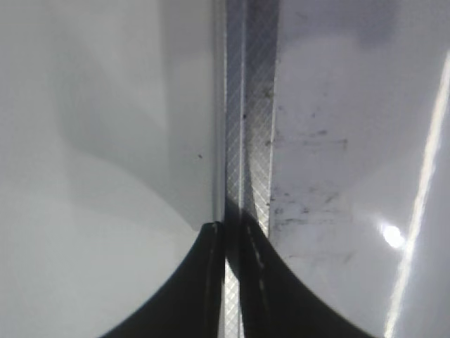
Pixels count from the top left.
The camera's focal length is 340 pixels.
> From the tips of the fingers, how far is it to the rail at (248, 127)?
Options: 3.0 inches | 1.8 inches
1.8 inches
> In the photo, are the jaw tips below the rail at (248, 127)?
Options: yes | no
yes
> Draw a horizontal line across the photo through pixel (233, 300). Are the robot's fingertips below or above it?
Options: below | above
above
